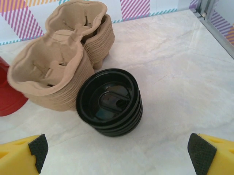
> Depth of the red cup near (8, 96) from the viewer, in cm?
26.5
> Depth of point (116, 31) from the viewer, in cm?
40.7
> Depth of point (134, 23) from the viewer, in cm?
41.8
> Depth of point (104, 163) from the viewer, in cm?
20.9
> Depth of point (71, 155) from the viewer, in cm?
22.2
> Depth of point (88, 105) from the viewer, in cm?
21.2
